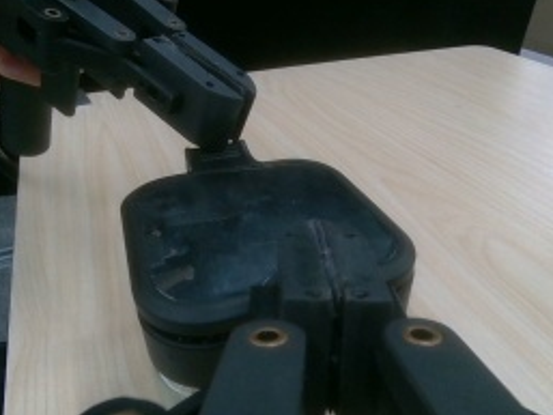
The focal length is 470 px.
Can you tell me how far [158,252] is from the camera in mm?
114

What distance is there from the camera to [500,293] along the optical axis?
0.780ft

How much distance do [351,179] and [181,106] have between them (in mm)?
198

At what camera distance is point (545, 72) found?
555mm

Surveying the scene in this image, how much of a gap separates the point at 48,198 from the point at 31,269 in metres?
0.077

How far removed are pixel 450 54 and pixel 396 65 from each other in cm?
9.5

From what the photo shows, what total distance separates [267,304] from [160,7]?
15.5cm

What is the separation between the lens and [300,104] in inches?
18.48

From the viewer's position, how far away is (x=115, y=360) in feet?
0.666

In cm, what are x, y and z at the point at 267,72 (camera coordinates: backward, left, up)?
(-55.9, 1.0, 15.9)

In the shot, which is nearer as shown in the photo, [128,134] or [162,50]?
[162,50]

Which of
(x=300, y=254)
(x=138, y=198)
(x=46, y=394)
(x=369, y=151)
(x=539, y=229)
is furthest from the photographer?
(x=369, y=151)

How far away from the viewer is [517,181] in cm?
33.8

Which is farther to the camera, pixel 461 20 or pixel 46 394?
pixel 461 20

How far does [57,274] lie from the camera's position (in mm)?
254

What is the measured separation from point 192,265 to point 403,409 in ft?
0.212

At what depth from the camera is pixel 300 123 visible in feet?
1.405

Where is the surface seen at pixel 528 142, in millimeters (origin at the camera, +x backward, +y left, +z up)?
(-391, -209, 53)

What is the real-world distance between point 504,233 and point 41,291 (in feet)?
0.873

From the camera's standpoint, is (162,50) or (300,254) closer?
(300,254)

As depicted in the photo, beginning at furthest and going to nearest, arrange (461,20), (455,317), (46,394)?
1. (461,20)
2. (455,317)
3. (46,394)

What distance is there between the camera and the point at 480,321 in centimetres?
22.1

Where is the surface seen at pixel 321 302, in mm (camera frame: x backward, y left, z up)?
(-75, -7, -15)
